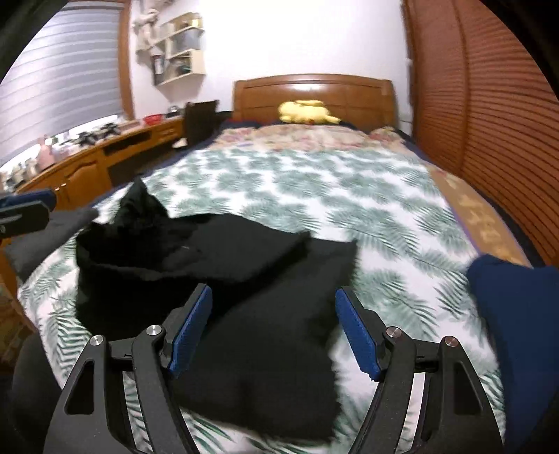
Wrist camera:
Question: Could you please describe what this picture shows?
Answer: The picture shows a bedroom in which dark clothing lies on a bed with leaf-patterned bedding, with black and blue gripper fingers visible in the foreground.

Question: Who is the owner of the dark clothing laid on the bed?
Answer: The photo cannot show its owner.

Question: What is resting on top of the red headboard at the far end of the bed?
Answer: The headboard is brown, not red.

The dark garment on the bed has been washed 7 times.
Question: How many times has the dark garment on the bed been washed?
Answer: 7 times.

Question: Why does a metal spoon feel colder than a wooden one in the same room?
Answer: Metal conducts heat away from the hand more quickly than wood does.

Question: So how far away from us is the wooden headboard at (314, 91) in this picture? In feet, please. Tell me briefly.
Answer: That's 5.0 feet.

